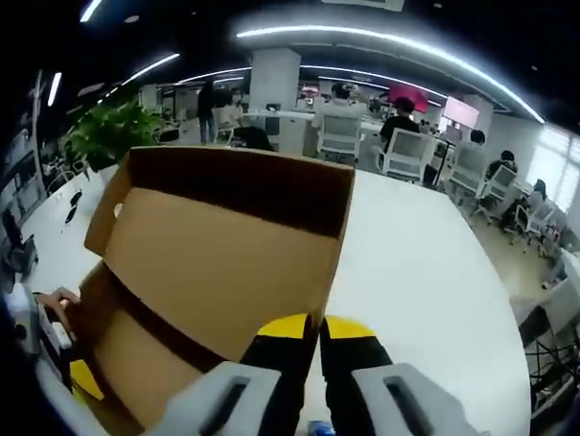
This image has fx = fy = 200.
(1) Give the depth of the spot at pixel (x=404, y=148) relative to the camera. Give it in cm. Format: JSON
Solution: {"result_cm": 177.4}
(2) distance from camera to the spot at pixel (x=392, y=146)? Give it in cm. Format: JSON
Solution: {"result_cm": 179.5}
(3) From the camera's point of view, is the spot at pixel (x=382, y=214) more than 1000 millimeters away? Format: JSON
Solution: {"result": false}
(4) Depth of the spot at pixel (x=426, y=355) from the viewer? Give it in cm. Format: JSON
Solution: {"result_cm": 17.8}
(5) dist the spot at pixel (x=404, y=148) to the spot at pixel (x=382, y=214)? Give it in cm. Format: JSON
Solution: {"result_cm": 175.5}
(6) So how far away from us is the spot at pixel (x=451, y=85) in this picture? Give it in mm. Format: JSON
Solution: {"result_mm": 2625}
